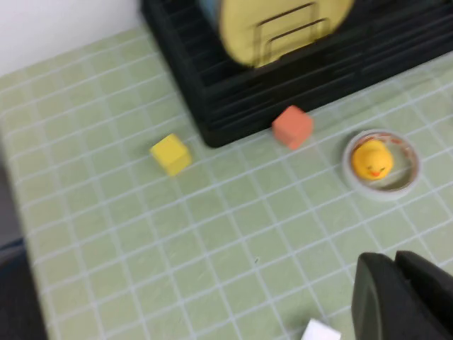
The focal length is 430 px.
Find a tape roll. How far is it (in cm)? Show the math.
Location: (392, 191)
Edge pixels: (347, 145), (415, 184)
Size in pixels = √((415 − 347)² + (184 − 145)²) = 78 px
Actual size ≈ 9.7 cm
Depth = focal length × actual size / size in pixels = 430 × 9.7 / 78 = 53.5 cm
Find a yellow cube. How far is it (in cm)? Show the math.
Location: (170, 152)
Edge pixels: (161, 140), (182, 169)
Size in pixels = √((182 − 161)² + (169 − 140)²) = 36 px
Actual size ≈ 4.7 cm
Depth = focal length × actual size / size in pixels = 430 × 4.7 / 36 = 56.1 cm
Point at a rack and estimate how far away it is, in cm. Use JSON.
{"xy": [386, 38], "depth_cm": 61.0}
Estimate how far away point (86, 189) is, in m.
0.591
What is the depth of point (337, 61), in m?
0.599
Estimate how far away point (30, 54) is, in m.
0.708
